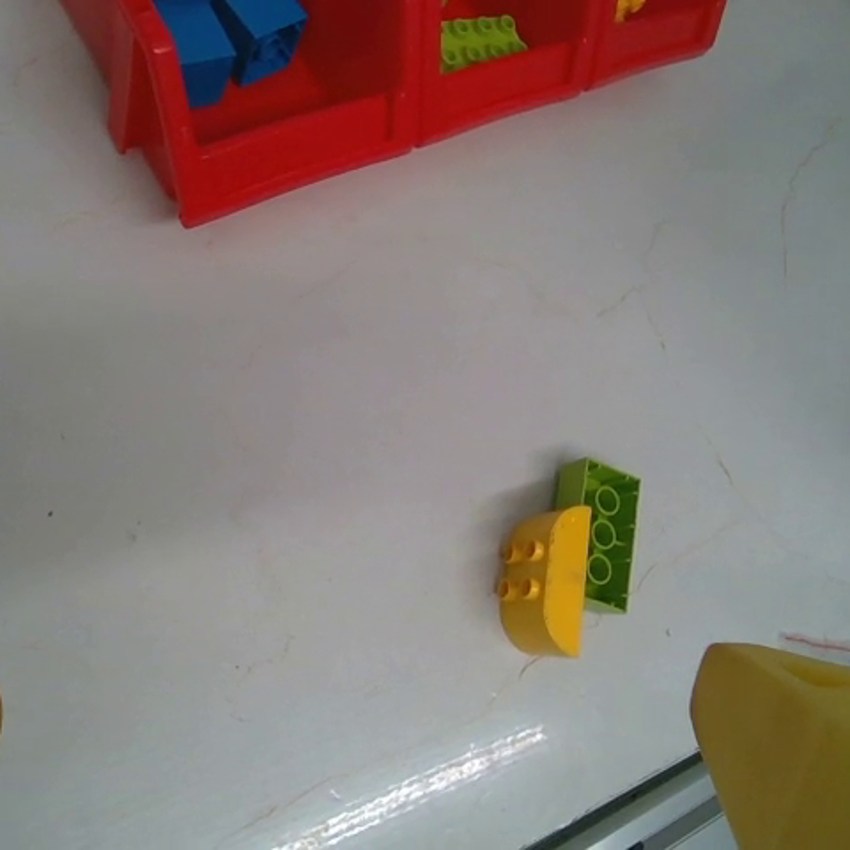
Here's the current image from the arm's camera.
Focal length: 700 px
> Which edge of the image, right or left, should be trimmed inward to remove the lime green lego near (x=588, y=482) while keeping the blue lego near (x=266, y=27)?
right
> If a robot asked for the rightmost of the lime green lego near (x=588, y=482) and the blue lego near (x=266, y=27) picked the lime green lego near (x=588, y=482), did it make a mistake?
no
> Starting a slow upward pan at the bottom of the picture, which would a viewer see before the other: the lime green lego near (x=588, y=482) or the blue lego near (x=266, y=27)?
the lime green lego
